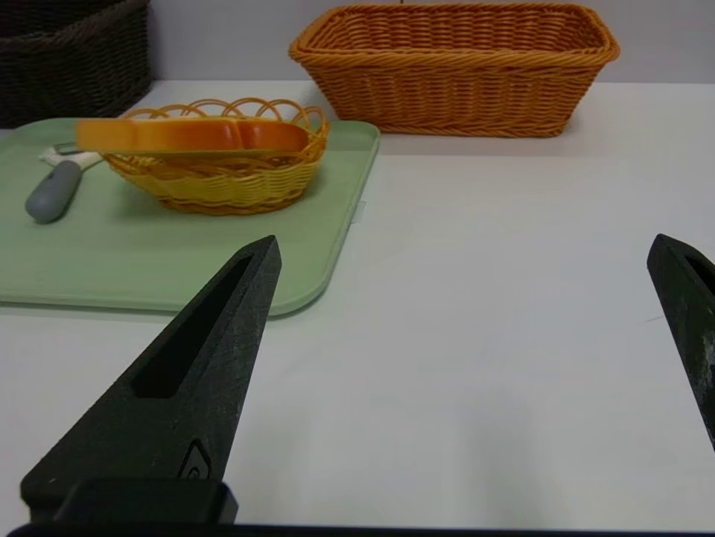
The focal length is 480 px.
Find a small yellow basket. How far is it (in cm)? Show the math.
Position in the image: (243, 181)
Edges: (106, 159), (322, 153)
Span in pixels = sqrt((322 - 106)**2 + (159 - 153)**2) = 216 px
Physical span ~ 15.1 cm
Depth = focal length * physical span / span in pixels = 480 * 15.1 / 216 = 33.6 cm
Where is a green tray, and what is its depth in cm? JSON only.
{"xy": [130, 254], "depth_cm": 34.1}
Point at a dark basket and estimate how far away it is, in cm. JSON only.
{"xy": [45, 58], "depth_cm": 45.7}
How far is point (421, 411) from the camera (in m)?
0.240
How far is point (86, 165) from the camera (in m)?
0.441
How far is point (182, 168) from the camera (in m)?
0.327
